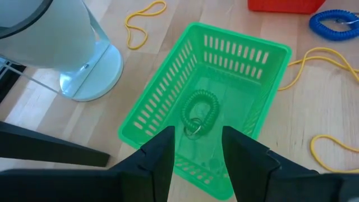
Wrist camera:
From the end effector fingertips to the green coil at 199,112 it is 110 mm.
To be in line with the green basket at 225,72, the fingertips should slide 47 mm to the right.
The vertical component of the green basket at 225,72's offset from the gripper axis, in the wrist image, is 11 mm up.
